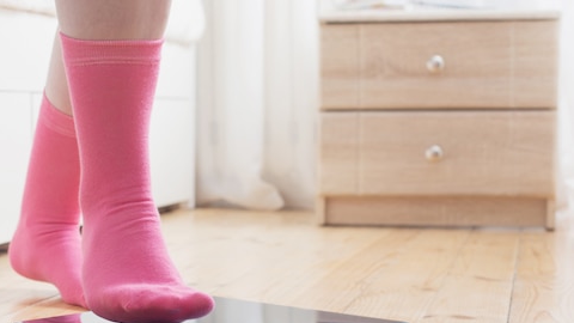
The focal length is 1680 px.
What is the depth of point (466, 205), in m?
2.902
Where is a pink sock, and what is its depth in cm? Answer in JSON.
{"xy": [123, 186], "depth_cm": 172.4}
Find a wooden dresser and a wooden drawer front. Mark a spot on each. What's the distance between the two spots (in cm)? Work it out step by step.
Wooden dresser: at (439, 117), depth ≈ 285.9 cm
Wooden drawer front: at (462, 74), depth ≈ 284.0 cm
Difference across the image ≈ 8.0 cm
Depth difference = 285.9 - 284.0 = 1.9 cm
Distance = sqrt(difference across the image^2 + depth difference^2) = sqrt(8.0^2 + 1.9^2) = 8.2 cm
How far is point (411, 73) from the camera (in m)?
2.863
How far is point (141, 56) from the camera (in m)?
1.707
